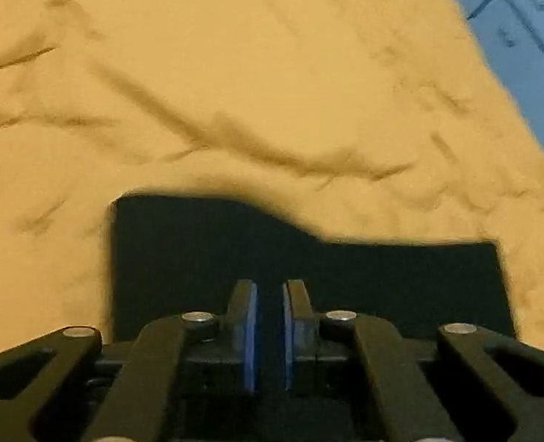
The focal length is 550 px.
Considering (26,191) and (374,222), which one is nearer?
(26,191)

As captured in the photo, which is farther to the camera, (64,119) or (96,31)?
(96,31)

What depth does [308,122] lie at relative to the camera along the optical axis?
37.0 cm

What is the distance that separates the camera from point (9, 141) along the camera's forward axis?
241 millimetres

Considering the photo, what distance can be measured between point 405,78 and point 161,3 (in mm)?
255

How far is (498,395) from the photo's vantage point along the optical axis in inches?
2.96

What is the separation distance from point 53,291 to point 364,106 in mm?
294

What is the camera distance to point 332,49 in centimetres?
45.6

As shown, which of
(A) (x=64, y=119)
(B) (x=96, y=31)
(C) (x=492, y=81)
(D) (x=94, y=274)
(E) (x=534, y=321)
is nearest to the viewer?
(D) (x=94, y=274)

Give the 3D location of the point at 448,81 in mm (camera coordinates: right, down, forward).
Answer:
(195, -150, 568)

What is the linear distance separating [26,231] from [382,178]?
0.26m

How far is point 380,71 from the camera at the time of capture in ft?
1.57

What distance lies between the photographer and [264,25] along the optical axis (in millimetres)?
419

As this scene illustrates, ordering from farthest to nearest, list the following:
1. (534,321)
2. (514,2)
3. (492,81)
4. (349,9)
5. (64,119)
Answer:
(514,2), (492,81), (349,9), (534,321), (64,119)

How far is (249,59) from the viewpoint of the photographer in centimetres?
38.1

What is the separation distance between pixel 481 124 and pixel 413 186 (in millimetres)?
199

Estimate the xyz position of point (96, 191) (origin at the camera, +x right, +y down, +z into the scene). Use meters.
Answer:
(-0.084, -0.013, 0.255)

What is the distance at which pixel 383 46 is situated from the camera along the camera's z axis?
1.725 ft

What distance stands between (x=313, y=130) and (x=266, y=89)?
43mm

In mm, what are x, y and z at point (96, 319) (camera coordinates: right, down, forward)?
(-72, 42, 217)

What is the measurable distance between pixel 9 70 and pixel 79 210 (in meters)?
0.09

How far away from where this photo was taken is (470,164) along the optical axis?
48.4 cm

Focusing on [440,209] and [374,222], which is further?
[440,209]
